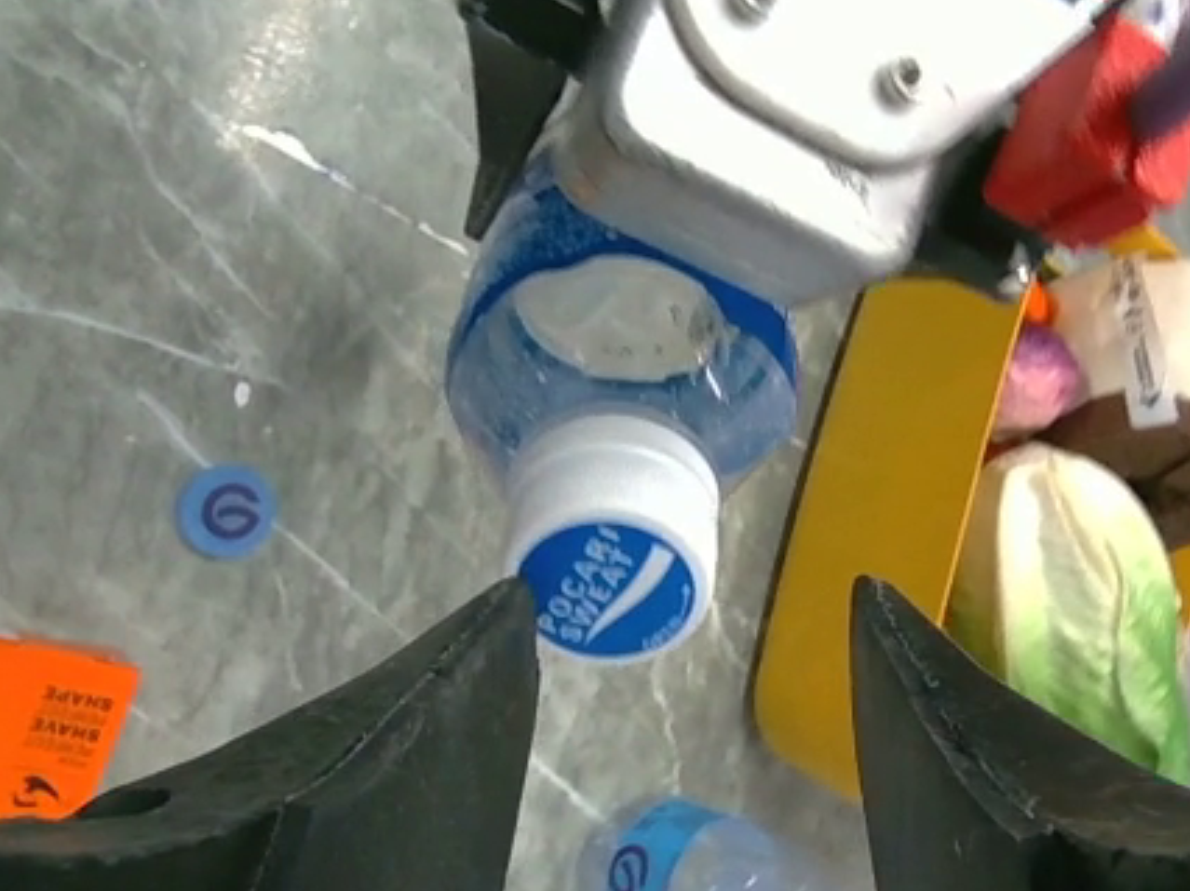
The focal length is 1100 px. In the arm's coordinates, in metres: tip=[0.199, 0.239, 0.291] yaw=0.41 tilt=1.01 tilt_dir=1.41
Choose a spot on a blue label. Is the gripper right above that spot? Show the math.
Blue label: at (610, 585)
Where the gripper would land: (688, 602)
Gap right in the image ≈ -0.010 m
Gap up in the image ≈ 0.002 m
Image right, in the arm's axes = (cos(yaw), sin(yaw)) = (cos(0.41), sin(0.41)) = (0.917, 0.399)
Image up, in the arm's axes = (-sin(yaw), cos(yaw)) = (-0.399, 0.917)
Move = gap right · image right + gap up · image up = -0.010 · (0.917, 0.399) + 0.002 · (-0.399, 0.917) = (-0.010, -0.002) m
New position = tip + move = (0.199, 0.239) + (-0.010, -0.002) = (0.189, 0.237) m
Length of the move = √((-0.010)² + (-0.002)²) = 0.010 m
Lined up (within 0.02 m)? 0.010 < 0.02, so yes
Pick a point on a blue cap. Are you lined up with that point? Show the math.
Blue cap: at (224, 501)
Where the gripper would land: (688, 602)
Gap right in the image ≈ 0.018 m, ignoring height (the point only appears left of the landing spot because of the viewpoint)
Gap up in the image ≈ -0.013 m, ignoring height (the point only appears above the landing spot because of the viewpoint)
Image right, in the arm's axes = (cos(yaw), sin(yaw)) = (cos(0.41), sin(0.41)) = (0.917, 0.399)
Image up, in the arm's axes = (-sin(yaw), cos(yaw)) = (-0.399, 0.917)
Move = gap right · image right + gap up · image up = 0.018 · (0.917, 0.399) + (-0.013) · (-0.399, 0.917) = (0.022, -0.005) m
New position = tip + move = (0.199, 0.239) + (0.022, -0.005) = (0.221, 0.234) m
Length of the move = √(0.022² + (-0.005)²) = 0.023 m
Lined up (within 0.02 m)? 0.023 ≥ 0.02, so no
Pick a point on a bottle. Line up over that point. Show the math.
Bottle: at (691, 884)
Where the gripper would land: (688, 602)
Gap right in the image ≈ 0.169 m
Gap up in the image ≈ -0.171 m
Image right, in the arm's axes = (cos(yaw), sin(yaw)) = (cos(0.41), sin(0.41)) = (0.917, 0.399)
Image up, in the arm's axes = (-sin(yaw), cos(yaw)) = (-0.399, 0.917)
Move = gap right · image right + gap up · image up = 0.169 · (0.917, 0.399) + (-0.171) · (-0.399, 0.917) = (0.223, -0.089) m
New position = tip + move = (0.199, 0.239) + (0.223, -0.089) = (0.422, 0.150) m
Length of the move = √(0.223² + (-0.089)²) = 0.240 m
Lined up before the move (within 0.02 m)? 0.240 ≥ 0.02, so no
